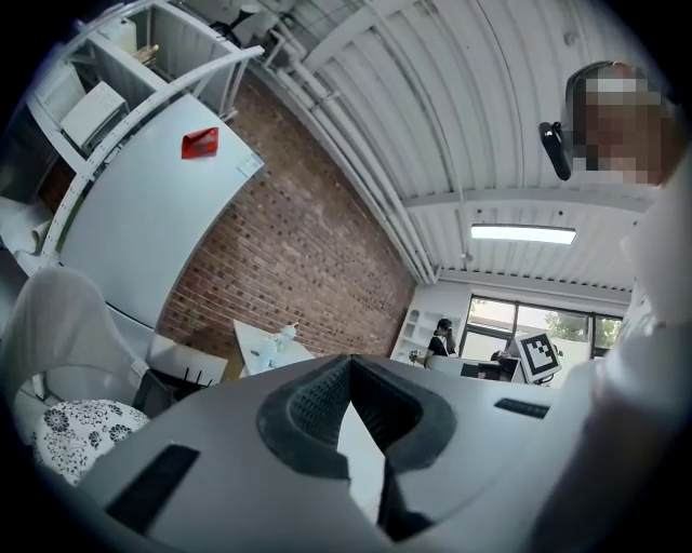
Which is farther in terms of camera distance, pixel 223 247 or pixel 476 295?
pixel 476 295

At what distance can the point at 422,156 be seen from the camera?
1.484 meters

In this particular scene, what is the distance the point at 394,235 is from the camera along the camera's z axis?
2350mm

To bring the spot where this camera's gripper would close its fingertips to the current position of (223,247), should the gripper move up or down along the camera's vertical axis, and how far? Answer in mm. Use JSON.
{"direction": "up", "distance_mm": 255}

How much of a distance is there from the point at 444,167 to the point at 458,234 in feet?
3.762

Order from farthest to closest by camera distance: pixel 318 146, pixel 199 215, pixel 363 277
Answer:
pixel 363 277
pixel 318 146
pixel 199 215

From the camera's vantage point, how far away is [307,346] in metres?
1.645

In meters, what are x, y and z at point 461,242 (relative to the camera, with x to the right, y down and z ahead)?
(1.849, -0.537, 2.333)

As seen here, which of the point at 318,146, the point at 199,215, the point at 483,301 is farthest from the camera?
the point at 483,301

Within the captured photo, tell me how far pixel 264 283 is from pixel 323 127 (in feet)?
5.037

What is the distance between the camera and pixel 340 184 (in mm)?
1703

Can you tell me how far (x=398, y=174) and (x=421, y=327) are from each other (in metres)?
2.541

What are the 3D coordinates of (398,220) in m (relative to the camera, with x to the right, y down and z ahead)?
(0.680, -0.734, 2.086)

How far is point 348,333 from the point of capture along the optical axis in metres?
2.078

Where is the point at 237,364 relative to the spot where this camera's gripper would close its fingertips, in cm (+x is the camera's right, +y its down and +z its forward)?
(-68.6, 49.6, 70.7)

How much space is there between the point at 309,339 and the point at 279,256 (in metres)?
0.930

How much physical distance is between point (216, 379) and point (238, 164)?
148.5cm

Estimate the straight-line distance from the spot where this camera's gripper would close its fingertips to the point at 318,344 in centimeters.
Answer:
182.0

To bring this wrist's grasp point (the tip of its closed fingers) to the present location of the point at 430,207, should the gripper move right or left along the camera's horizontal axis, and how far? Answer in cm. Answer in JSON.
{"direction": "right", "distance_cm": 102.6}

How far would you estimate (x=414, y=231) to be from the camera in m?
2.095

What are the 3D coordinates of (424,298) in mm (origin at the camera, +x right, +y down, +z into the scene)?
(1603, 492, 3222)

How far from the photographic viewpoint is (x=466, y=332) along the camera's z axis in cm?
274.5

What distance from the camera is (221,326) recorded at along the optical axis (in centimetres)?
105.2

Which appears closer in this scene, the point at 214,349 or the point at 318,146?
the point at 214,349

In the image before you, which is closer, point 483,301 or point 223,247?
point 223,247

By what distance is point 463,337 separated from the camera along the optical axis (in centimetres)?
271.1

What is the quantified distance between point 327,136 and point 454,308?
10.930 ft
